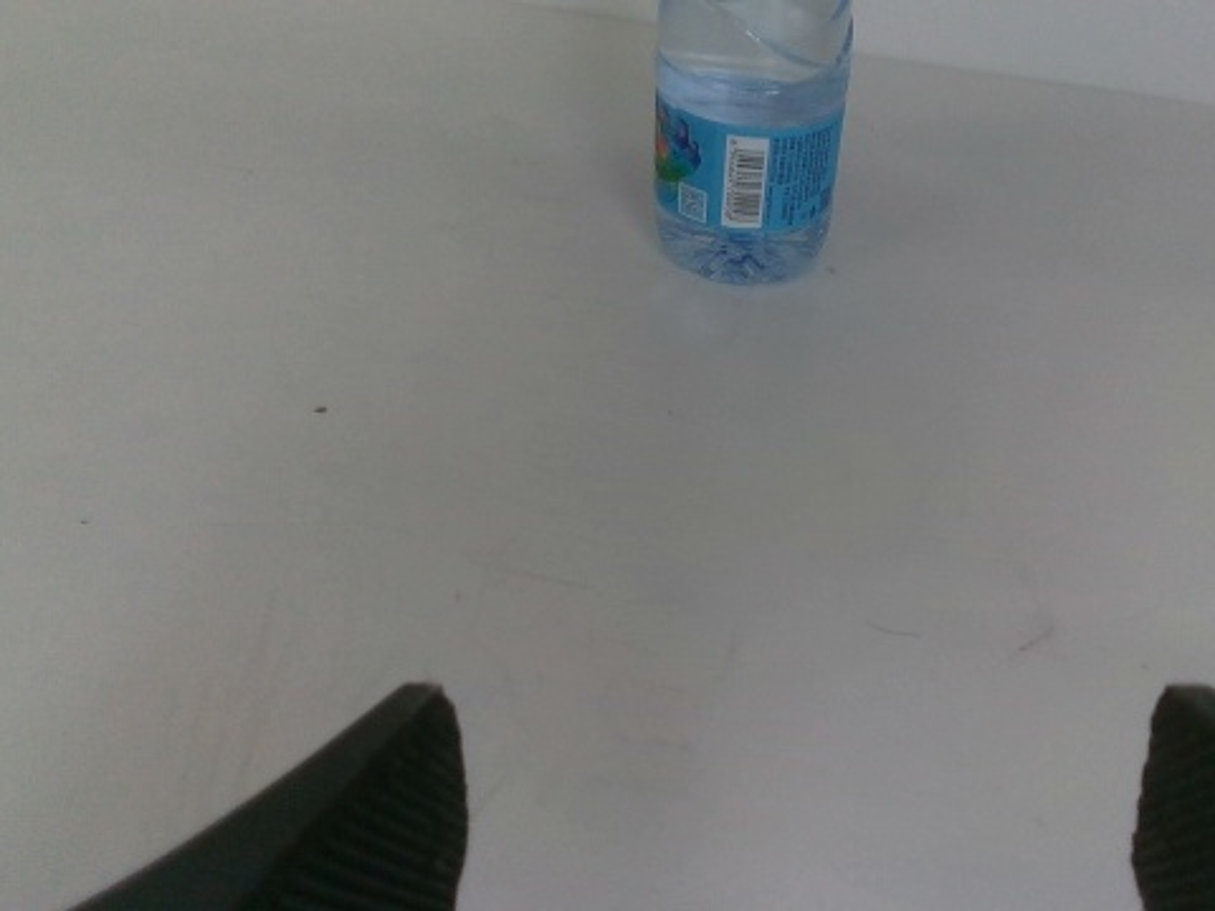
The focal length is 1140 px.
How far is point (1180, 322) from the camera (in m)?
0.412
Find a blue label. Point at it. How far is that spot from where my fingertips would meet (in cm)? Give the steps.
Where the fingertips would meet: pixel (813, 758), depth ≈ 11.9 cm
Blue label: pixel (740, 175), depth ≈ 37.1 cm
Ahead = object depth − fingertip depth = 37.1 − 11.9 = 25.2 cm
Right of the fingertips ≈ -1.0 cm
Down from the fingertips ≈ -12.2 cm
Distance = √(ahead² + right² + down²) = √(25.2² + (-1.0)² + (-12.2)²) = 28.0 cm
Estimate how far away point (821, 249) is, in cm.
42.6
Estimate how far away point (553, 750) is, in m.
0.256
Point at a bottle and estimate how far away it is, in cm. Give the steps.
Pixel: (753, 64)
Edge pixels: (656, 141), (839, 141)
Apparent span = 839 − 656 = 183 px
Real span ≈ 6.1 cm
Distance = focal length × real span ÷ apparent span = 1140 × 6.1 ÷ 183 = 38.0 cm
